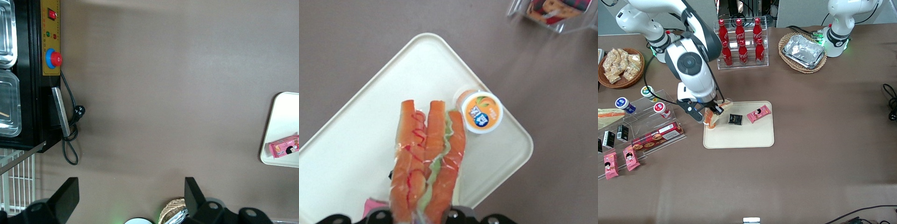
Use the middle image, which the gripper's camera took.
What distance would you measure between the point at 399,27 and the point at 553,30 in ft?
0.781

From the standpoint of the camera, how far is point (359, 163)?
386 millimetres

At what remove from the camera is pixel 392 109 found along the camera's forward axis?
376 millimetres

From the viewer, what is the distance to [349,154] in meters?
0.383

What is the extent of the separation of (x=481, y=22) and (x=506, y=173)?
0.247 metres

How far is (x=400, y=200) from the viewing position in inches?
4.93

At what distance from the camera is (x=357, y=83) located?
0.370m

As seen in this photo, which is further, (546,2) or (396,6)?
(396,6)

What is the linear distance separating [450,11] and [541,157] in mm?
279

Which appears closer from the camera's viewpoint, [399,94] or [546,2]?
[546,2]

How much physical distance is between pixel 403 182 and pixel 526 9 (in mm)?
333

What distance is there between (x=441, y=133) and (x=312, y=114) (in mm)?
295

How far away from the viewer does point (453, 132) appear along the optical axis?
0.170 meters

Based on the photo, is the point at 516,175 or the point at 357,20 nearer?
the point at 357,20

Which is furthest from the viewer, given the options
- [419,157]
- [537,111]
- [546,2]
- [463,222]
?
[537,111]

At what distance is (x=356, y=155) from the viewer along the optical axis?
0.384 meters

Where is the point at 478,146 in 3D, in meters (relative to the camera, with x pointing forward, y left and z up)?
(0.395, -0.048, -0.057)

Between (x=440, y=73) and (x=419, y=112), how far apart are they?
0.199 meters

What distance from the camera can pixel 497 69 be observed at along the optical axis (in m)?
0.379

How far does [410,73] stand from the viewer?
1.214ft

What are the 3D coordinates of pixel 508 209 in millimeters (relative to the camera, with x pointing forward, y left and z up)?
(416, -103, -169)

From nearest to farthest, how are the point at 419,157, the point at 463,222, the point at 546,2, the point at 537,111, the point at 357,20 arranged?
the point at 463,222
the point at 419,157
the point at 546,2
the point at 357,20
the point at 537,111

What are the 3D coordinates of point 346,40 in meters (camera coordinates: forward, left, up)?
(0.359, 0.156, 0.109)
